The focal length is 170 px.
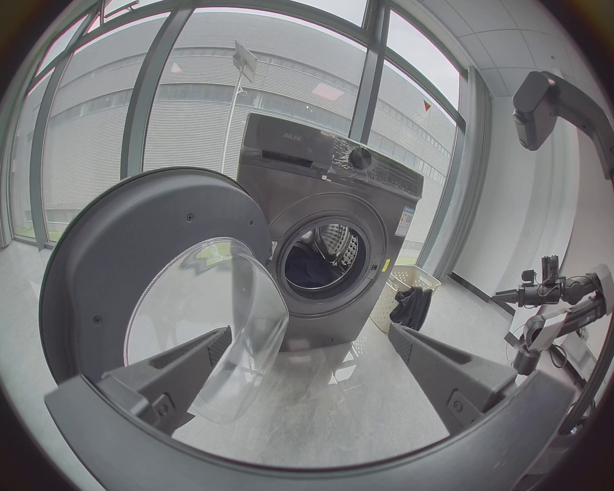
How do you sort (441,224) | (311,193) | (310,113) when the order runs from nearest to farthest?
(311,193) < (310,113) < (441,224)

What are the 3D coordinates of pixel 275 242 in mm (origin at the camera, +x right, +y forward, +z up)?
(-84, 444, 8)

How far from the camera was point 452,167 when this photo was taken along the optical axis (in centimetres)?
147.1

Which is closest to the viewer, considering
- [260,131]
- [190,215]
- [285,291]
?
[190,215]

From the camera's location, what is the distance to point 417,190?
1.589ft

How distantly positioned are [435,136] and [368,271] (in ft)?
6.07

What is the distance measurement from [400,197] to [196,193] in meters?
0.54

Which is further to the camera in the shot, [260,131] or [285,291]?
[285,291]

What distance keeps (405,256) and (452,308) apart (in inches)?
32.83

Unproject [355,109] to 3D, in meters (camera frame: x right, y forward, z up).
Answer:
(0.358, 0.979, 0.993)

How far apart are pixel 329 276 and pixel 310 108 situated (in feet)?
3.55

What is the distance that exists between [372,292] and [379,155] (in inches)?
19.86

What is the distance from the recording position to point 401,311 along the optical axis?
0.71m

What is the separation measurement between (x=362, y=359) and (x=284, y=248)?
0.69 meters

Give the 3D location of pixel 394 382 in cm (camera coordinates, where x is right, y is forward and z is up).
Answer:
(40.5, 57.2, -63.5)

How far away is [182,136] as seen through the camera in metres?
0.76

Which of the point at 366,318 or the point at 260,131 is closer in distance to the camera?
the point at 260,131

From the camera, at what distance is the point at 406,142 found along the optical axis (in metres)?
1.23

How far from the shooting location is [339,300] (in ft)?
1.97

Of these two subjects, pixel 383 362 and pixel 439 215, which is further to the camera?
pixel 439 215

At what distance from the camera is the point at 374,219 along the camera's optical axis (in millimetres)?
496

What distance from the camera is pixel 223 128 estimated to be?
836mm

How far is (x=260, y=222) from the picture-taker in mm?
300
